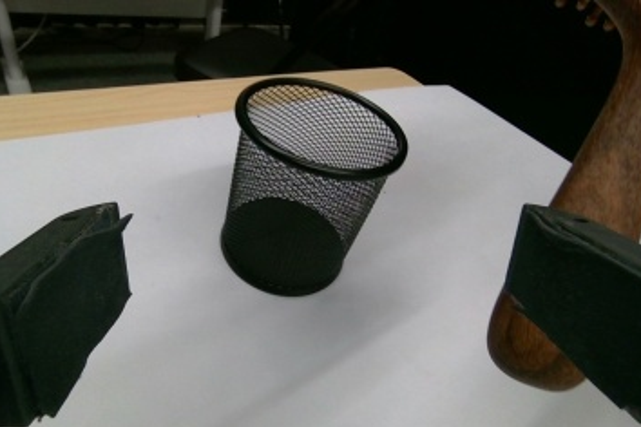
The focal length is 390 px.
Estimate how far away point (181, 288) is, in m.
0.225
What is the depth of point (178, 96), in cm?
41.1
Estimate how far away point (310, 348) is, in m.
0.216
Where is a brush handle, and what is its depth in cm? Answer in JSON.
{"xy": [614, 154], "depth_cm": 11.4}
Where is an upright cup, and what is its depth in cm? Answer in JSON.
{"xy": [306, 190], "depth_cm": 18.2}
